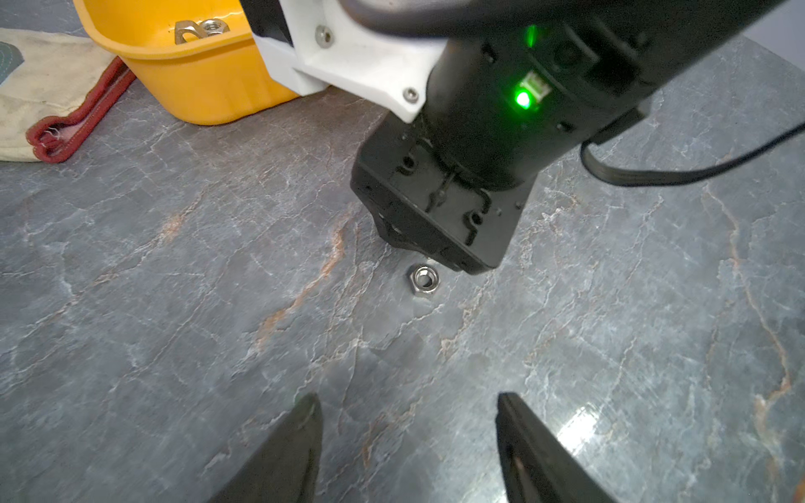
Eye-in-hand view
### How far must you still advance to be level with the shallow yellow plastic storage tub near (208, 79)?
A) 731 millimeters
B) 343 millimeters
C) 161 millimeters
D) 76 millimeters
C

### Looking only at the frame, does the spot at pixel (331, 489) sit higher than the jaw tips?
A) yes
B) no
B

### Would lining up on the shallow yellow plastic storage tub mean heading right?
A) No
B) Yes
A

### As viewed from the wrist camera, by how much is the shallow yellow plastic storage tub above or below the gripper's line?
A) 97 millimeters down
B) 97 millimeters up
B

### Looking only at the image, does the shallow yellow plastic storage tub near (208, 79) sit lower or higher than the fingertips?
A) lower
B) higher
B

